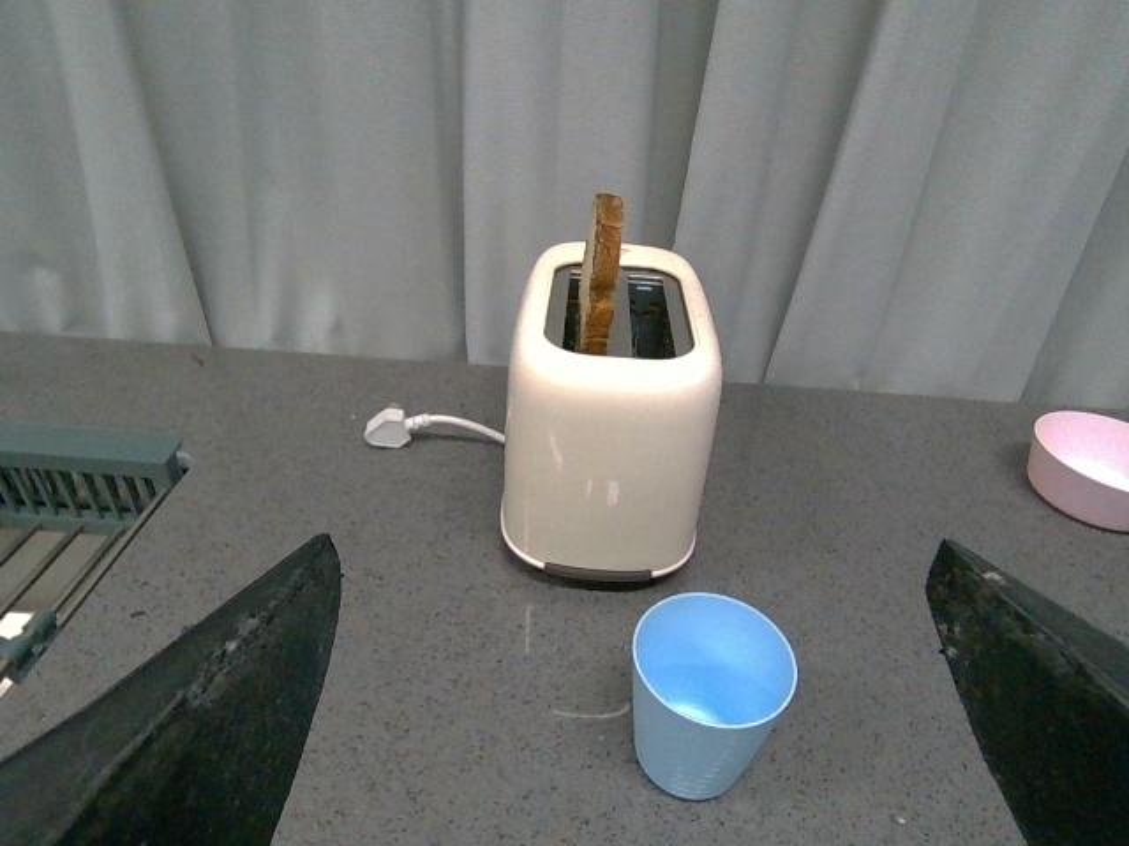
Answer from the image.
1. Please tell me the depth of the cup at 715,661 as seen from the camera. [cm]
Looking through the camera, the cup at 715,661 is about 38.2 cm away.
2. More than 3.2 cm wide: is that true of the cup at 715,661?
Yep.
